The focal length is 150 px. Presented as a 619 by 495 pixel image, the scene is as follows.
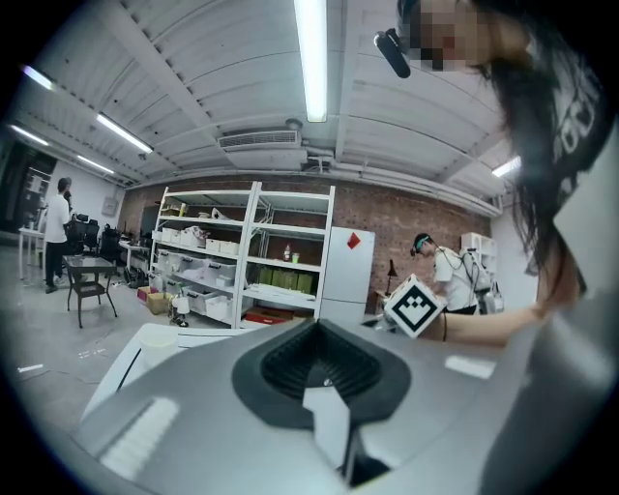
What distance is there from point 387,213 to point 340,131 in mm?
1496

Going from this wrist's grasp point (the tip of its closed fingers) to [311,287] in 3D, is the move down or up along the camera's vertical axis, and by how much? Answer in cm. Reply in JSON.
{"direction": "down", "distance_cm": 48.4}

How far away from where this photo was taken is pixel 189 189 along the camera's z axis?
2.676m

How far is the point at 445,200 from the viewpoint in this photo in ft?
7.111

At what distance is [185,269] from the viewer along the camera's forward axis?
168.7 centimetres

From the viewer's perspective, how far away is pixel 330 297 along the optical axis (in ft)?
5.358

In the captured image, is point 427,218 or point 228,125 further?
point 427,218

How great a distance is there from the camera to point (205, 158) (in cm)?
249.6

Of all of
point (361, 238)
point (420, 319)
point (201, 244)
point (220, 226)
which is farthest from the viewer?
point (220, 226)

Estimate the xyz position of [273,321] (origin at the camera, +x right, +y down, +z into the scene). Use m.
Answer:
(-0.500, 0.967, 1.740)

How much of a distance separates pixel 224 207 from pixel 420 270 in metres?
3.755

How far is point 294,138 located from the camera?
5.612 feet

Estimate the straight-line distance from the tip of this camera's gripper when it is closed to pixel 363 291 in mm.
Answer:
1688

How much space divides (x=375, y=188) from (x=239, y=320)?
2.949 m

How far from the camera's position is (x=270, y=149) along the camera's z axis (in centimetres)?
192.6

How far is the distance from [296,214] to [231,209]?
1277 millimetres

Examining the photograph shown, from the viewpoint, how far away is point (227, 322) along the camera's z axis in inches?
63.89

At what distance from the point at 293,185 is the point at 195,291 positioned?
2367 millimetres

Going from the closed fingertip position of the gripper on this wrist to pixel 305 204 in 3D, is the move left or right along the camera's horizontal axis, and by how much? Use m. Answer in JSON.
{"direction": "left", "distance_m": 0.103}

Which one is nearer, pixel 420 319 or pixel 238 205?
pixel 420 319

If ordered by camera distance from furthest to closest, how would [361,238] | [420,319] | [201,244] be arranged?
[201,244]
[361,238]
[420,319]

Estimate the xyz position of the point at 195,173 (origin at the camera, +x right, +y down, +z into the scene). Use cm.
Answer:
(-262.0, -166.7, 258.4)

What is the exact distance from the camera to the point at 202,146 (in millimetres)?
2115

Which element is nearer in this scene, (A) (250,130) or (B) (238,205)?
(A) (250,130)

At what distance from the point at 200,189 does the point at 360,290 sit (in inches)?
143.62

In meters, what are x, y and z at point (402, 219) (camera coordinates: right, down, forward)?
(1.581, -0.473, 2.282)

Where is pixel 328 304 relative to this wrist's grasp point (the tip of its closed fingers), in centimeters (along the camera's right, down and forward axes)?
(18.4, 61.1, 151.7)
